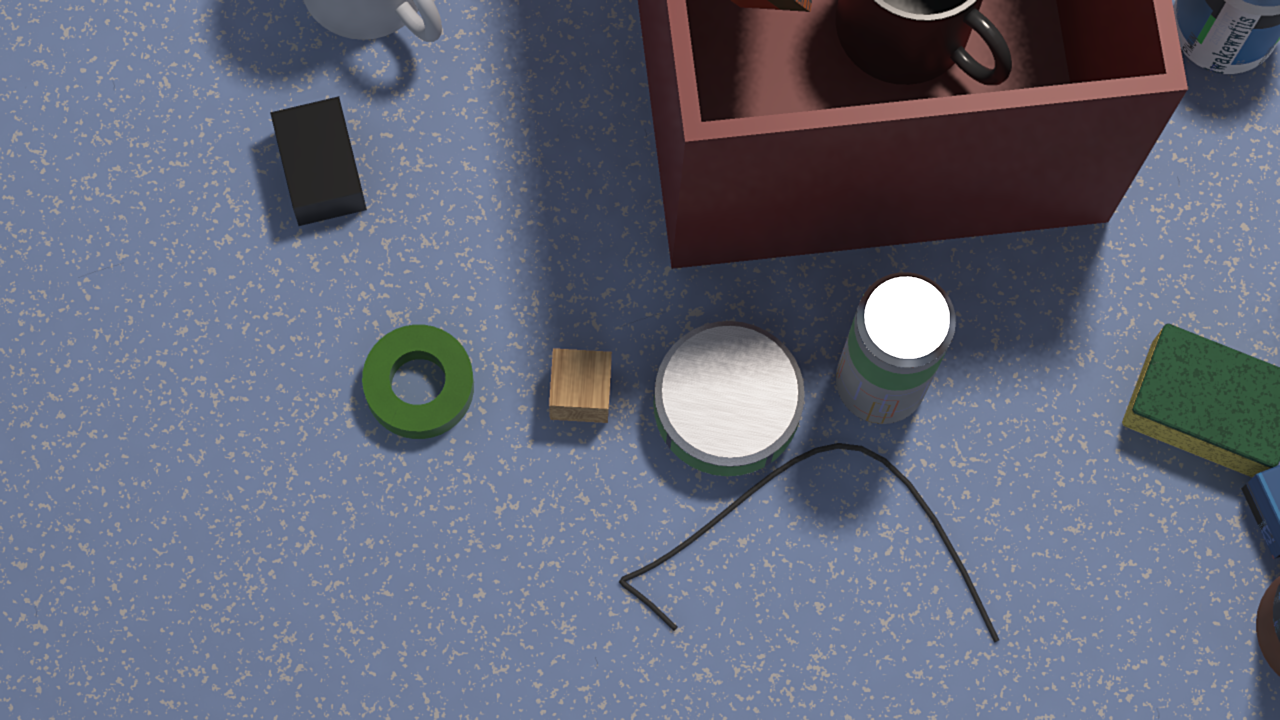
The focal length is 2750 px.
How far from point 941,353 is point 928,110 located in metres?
0.138

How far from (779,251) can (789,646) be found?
230 millimetres

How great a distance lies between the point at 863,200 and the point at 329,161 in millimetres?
311

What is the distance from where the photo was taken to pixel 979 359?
1.598 meters

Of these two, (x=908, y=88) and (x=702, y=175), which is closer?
(x=702, y=175)

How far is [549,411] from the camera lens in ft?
5.197

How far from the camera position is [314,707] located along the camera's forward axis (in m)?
1.537

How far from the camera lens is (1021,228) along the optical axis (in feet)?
5.290

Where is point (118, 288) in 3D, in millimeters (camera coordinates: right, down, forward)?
(-304, -42, 1598)

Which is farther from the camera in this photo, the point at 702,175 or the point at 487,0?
the point at 487,0

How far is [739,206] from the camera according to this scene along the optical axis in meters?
1.509

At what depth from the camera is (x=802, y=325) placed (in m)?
1.601

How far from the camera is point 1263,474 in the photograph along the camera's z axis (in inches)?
60.76

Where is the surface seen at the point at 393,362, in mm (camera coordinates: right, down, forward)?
(-141, 1, 1570)

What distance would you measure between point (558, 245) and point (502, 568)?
0.639 ft

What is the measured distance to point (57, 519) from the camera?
156.2cm

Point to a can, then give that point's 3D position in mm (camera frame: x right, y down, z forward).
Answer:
(728, 398), at (50, 22, 1552)
